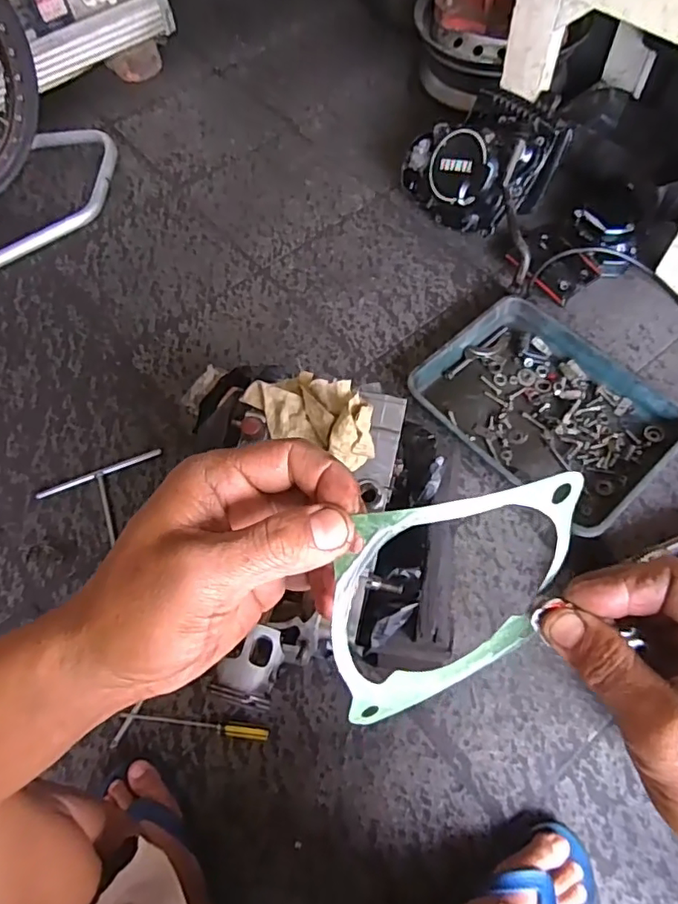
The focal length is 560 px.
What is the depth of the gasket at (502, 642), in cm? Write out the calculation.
Endpoints: (581, 474), (350, 722)
Actual span ≈ 14.6 cm
Span in the image = √((581 - 350)² + (722 - 474)²) = 339 px
Depth = focal length × actual span / span in the image = 560 × 14.6 / 339 = 24.1 cm
